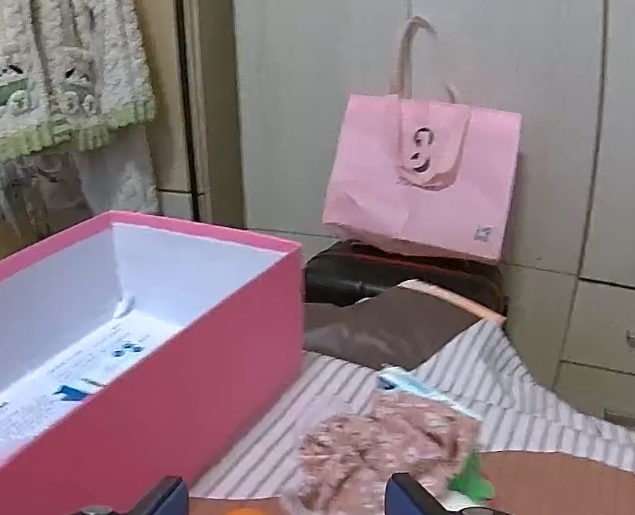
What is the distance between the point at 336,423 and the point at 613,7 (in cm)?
93.6

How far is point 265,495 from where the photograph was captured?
0.34 metres

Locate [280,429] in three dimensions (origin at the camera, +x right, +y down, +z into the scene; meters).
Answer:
(-0.026, 0.124, 0.405)

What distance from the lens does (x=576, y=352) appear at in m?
1.11

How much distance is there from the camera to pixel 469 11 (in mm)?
956

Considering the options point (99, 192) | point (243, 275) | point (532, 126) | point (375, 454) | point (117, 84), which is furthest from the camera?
point (99, 192)

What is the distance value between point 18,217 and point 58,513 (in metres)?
1.59

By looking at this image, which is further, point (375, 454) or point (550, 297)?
point (550, 297)

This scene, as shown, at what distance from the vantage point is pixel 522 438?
0.40 metres

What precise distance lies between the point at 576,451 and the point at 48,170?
153.3 cm

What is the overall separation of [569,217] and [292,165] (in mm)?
560

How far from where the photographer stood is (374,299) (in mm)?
646

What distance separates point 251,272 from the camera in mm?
465

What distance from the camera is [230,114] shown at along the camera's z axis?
4.750ft

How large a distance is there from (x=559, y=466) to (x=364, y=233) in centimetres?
68.4

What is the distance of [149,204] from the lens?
1.44 metres

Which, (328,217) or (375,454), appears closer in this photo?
(375,454)

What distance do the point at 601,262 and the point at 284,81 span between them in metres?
0.71

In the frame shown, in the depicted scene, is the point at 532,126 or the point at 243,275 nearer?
the point at 243,275

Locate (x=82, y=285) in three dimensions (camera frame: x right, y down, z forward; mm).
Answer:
(-214, 20, 496)

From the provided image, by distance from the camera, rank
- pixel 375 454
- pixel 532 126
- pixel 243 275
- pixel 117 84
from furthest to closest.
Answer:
pixel 117 84 > pixel 532 126 > pixel 243 275 > pixel 375 454

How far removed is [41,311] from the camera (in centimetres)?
45.5

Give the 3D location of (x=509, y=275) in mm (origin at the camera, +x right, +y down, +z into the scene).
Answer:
(384, 28, 1109)
